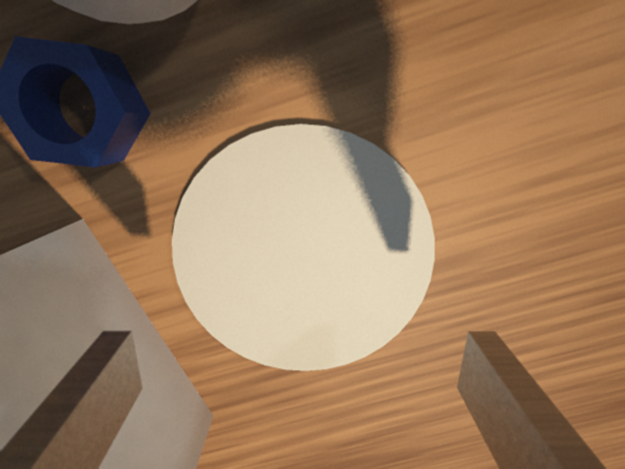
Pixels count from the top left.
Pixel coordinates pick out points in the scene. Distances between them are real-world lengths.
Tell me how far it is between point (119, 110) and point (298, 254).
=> 69 millimeters
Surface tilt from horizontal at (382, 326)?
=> 0 degrees
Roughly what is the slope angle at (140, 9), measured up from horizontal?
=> 80 degrees
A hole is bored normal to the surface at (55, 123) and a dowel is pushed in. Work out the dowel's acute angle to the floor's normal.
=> 90 degrees
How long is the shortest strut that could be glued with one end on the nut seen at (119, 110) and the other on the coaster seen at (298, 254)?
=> 22 millimeters
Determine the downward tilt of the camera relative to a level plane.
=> 72 degrees
